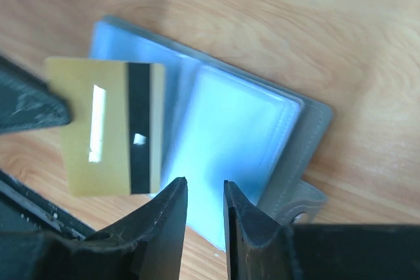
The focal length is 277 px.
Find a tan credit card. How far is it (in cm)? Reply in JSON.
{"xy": [106, 127], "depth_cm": 14.8}
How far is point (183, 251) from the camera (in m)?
0.20
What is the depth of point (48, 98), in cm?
12.8
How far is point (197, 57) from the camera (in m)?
0.16
